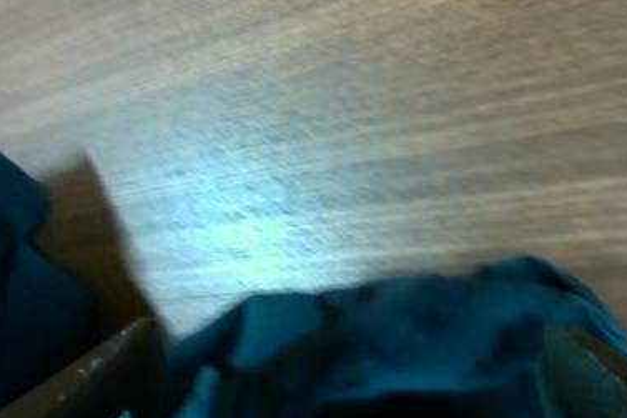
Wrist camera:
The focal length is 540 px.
> Vertical misalignment, gripper frame, to the dark garment at (411, 360): how much and which way? In mm, please. Roughly is fine.
Target offset 37 millimeters down.
> Distance from the jaw tips to the dark garment at (411, 360) along the approach axis? In mm, please. Roughly is fine.
33 millimeters from the fingertips.
> Please report the left/right offset of the dark garment at (411, 360) from the gripper. In mm, please. Roughly is fine.
Approximately 12 millimeters right.
